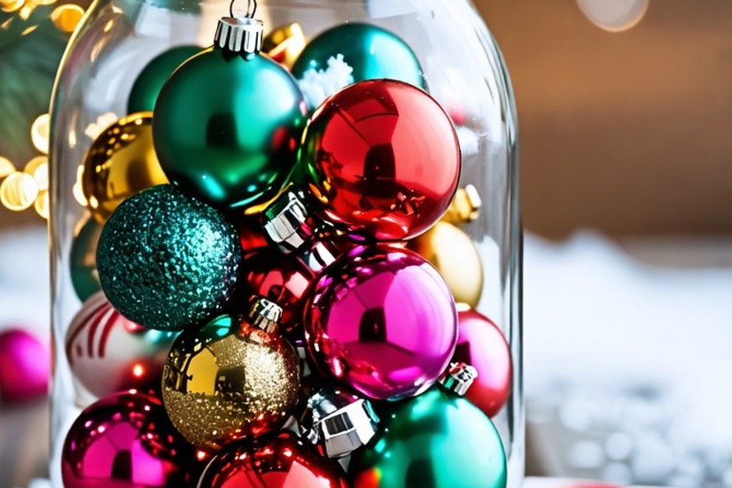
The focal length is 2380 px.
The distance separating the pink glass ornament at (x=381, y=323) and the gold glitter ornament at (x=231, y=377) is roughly 4 cm.
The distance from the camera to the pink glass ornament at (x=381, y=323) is 54 cm.
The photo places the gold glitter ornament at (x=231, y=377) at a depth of 54 cm.
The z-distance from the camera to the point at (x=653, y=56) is 105 cm.
